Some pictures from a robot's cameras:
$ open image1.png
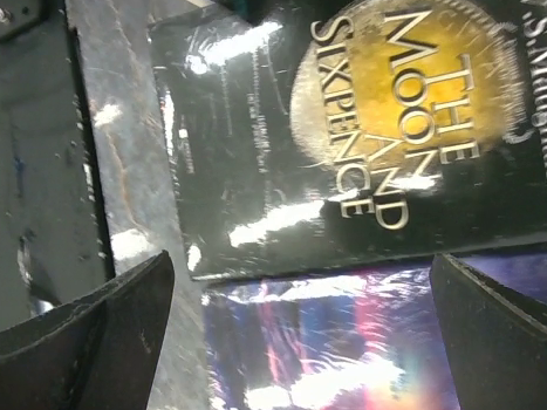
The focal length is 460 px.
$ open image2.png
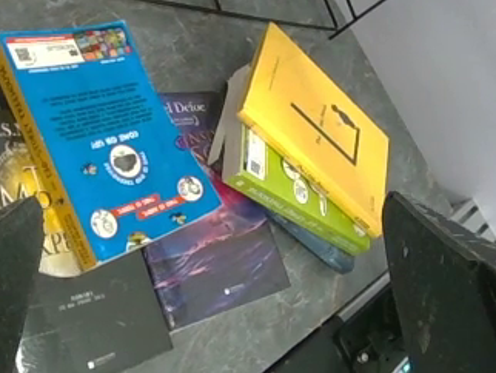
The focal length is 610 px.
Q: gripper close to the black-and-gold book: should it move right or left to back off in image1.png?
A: left
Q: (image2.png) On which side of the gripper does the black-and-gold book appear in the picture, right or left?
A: left
